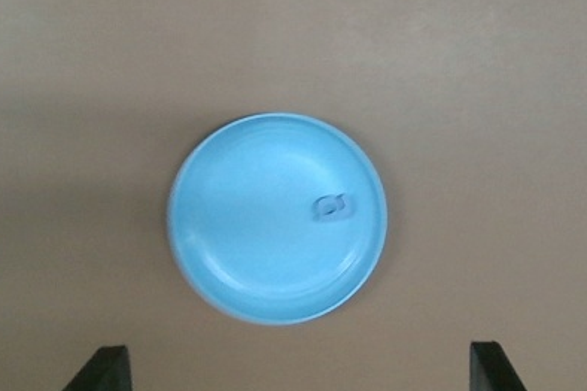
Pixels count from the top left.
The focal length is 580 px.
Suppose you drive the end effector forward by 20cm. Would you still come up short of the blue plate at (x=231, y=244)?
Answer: Yes.
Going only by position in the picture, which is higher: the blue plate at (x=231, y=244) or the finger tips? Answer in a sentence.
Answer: The blue plate at (x=231, y=244) is higher in the picture.
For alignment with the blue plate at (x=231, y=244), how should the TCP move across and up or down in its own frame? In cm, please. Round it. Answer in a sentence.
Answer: To line the gripper up with the blue plate at (x=231, y=244) in its own frame, it should move 9cm left and 8cm down.
